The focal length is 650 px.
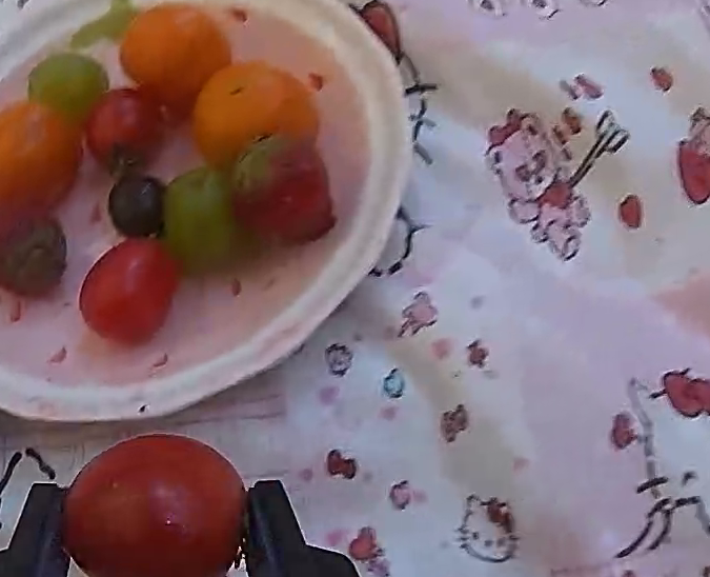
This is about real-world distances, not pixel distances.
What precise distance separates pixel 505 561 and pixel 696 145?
0.480ft

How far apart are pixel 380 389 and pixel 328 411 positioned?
0.053 ft

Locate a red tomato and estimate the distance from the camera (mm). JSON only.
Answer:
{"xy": [155, 517], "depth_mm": 96}

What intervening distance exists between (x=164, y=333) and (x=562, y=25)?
0.183 m

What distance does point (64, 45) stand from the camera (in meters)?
0.254

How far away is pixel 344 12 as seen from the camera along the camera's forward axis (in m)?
0.230

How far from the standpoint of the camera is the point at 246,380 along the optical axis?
0.625 feet

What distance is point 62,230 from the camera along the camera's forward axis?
0.751 ft

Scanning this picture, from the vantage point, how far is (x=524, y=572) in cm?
15.5

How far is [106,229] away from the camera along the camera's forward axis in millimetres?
228

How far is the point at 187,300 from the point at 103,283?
0.030 meters

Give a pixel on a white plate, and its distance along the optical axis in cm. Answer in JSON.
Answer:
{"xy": [350, 269], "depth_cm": 18.7}

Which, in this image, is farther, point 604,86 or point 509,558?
point 604,86

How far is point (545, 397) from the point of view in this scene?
0.168 metres

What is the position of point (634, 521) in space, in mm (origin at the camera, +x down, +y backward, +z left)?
(56, -149, -76)

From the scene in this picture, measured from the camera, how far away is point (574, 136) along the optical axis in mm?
207

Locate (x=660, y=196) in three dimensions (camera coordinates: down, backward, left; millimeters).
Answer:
(-31, -198, -104)

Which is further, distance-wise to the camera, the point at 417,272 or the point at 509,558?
the point at 417,272

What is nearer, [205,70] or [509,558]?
[509,558]
